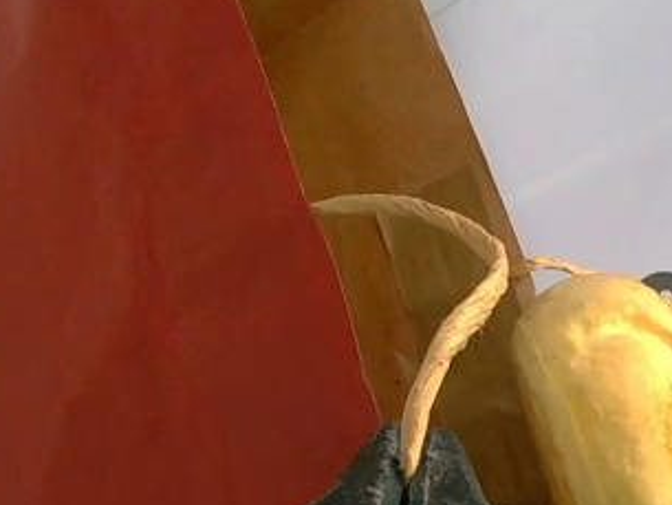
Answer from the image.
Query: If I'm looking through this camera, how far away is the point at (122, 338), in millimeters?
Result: Roughly 225 millimeters from the viewpoint.
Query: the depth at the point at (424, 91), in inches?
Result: Maybe 12.7 inches.
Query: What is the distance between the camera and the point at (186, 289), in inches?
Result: Roughly 8.2 inches.
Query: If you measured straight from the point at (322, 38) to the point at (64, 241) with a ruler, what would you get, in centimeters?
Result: Somewhere around 14.0 centimeters.
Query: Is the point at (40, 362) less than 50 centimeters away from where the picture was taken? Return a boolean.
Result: True
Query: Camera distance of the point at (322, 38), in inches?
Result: Looks like 13.3 inches.
